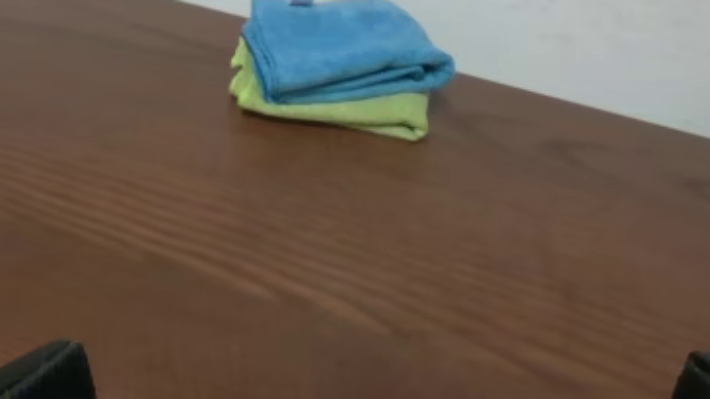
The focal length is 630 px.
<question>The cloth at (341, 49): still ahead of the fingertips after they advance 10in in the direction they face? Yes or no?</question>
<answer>yes</answer>
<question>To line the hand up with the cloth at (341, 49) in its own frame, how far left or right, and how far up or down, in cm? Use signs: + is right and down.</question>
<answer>(-3.0, 7.0)</answer>
